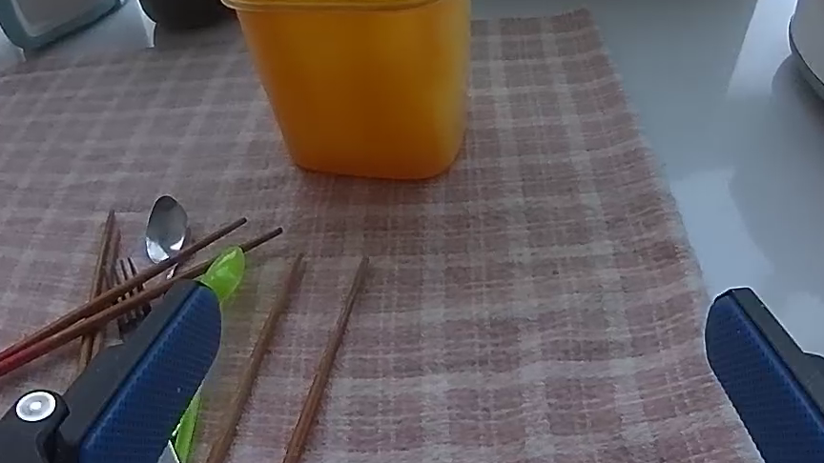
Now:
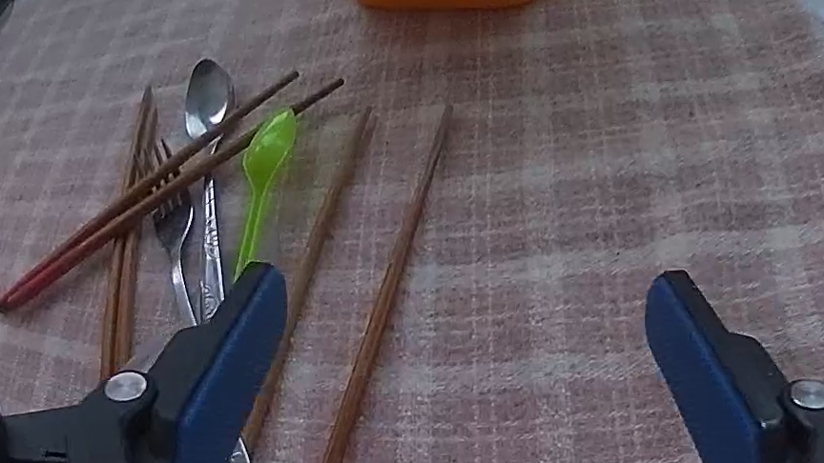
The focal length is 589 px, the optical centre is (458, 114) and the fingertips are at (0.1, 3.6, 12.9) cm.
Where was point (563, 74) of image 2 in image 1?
[456, 238]
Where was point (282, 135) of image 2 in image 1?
[233, 270]
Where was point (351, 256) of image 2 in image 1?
[285, 367]
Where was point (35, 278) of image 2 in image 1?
[6, 360]
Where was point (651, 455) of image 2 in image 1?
out of view
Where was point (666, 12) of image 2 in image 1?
[542, 190]
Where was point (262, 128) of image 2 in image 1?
[216, 261]
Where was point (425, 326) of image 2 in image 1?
[342, 422]
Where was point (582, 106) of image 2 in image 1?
[469, 263]
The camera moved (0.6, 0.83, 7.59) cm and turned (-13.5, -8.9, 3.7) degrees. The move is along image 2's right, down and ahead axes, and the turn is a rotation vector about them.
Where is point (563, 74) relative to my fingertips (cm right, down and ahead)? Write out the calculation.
Same point in image 1: (456, 238)
Lens distortion: too large to triangulate
Estimated depth ≈ 26.7 cm
Right of the camera = (x - centre x) · depth / focal length = (563 - 458) · 26.7 / 589 = 4.8 cm
Down from the camera = (y - centre y) · depth / focal length = (74 - 114) · 26.7 / 589 = -1.8 cm
Offset = (right, down, depth) - fingertips = (4.8, -1.8, 26.7) - (0.1, 3.6, 12.9) = (4.7, -5.4, 13.8) cm
Is that point where the fingertips would close? no
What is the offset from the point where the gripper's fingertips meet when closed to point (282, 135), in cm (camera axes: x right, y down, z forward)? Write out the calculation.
Same point in image 1: (233, 270)
Lens distortion: too large to triangulate
Estimated depth ≈ 25.3 cm
Right of the camera ≈ -7.8 cm
Down from the camera ≈ 1.0 cm
Offset = (right, down, depth) - fingertips = (-7.8, 1.0, 25.3) - (0.1, 3.6, 12.9) = (-7.9, -2.6, 12.4) cm
Is that point where the fingertips would close? no
